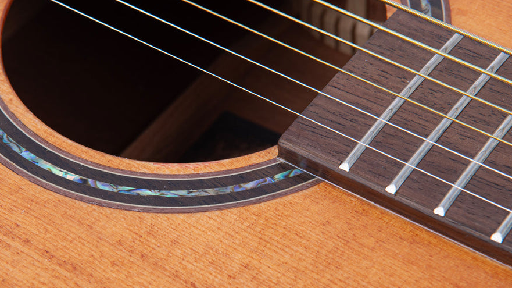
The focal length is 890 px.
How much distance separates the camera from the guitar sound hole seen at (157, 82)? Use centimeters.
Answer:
23.8 centimeters
